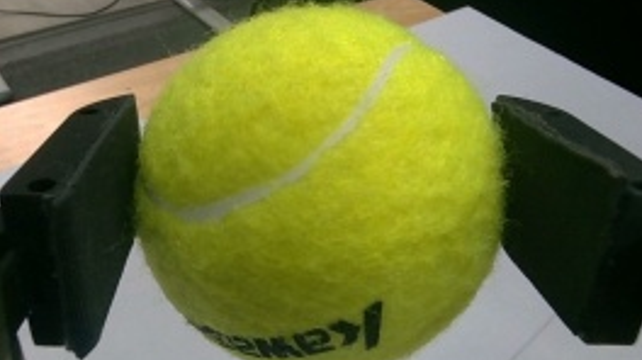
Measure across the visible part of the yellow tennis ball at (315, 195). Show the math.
Real span ≈ 6.5 cm
Endpoints: (190, 321), (448, 63)
Span in the image = sqrt((448 - 190)^2 + (321 - 63)^2) = 365 px
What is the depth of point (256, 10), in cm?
202.9
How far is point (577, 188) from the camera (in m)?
0.084
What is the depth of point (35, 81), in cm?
156.2
